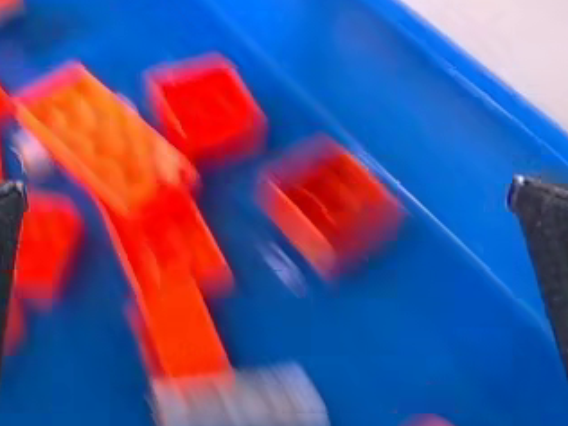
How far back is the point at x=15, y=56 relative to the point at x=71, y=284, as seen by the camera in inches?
about 2.2 in
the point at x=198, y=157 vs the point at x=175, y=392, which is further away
the point at x=198, y=157
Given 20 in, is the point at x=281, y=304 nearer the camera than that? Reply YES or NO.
YES
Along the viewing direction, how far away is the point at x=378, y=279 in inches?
about 8.9 in
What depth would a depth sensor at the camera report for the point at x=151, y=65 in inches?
about 10.6 in
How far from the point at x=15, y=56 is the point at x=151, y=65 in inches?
about 2.2 in
